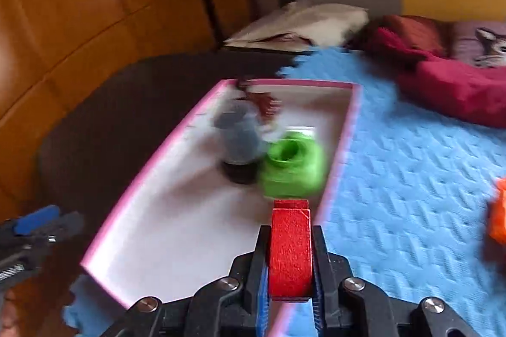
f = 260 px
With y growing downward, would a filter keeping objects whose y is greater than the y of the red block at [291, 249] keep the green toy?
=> no
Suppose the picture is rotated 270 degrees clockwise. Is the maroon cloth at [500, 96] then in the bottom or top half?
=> top
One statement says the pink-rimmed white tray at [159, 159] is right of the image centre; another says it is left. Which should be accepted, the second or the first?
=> the second
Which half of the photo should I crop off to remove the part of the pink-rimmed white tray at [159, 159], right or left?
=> left
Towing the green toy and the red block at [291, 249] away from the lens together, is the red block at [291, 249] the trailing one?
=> yes
